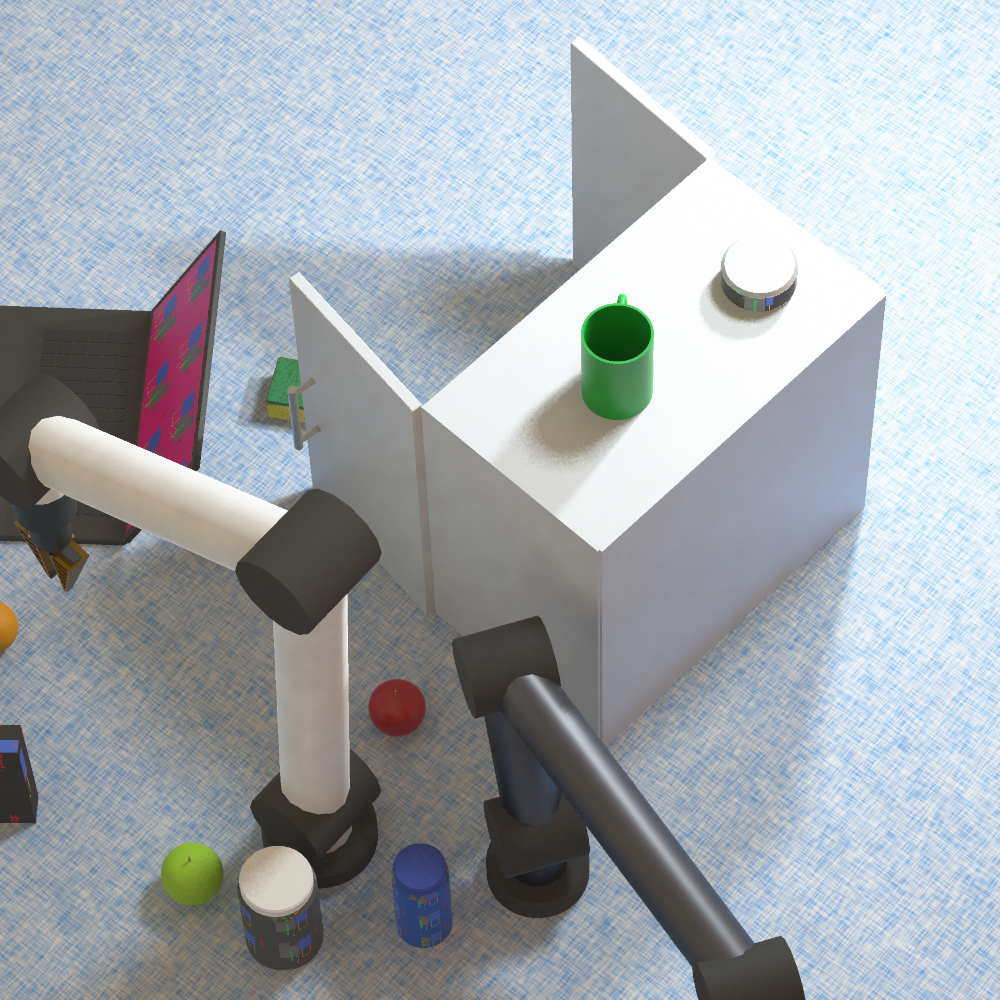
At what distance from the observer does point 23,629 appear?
192.68 inches

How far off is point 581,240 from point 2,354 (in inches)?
28.47

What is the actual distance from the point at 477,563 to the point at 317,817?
1.126ft

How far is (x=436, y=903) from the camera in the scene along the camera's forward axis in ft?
15.012

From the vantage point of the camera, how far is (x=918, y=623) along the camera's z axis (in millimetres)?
4872

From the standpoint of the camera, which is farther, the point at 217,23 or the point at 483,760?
the point at 217,23

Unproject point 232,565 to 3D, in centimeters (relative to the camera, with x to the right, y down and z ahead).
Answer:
(-27.1, 6.6, 420.6)

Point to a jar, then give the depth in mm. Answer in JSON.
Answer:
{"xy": [280, 908], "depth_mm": 4531}

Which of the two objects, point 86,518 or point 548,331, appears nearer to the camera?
point 548,331

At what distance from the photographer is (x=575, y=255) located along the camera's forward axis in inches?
201.76

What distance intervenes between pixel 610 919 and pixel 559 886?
0.234ft

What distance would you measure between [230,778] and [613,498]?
63.8 cm

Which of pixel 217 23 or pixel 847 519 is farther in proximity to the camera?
pixel 217 23

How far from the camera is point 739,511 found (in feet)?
15.248

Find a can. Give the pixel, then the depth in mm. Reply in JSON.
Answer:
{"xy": [759, 273], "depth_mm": 4550}

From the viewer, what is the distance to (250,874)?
455.4 centimetres

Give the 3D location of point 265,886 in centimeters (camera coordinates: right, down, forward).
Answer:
(-25.7, 42.4, 454.6)

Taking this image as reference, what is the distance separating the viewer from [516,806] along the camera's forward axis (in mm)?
4562

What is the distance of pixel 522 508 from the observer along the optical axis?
4487mm
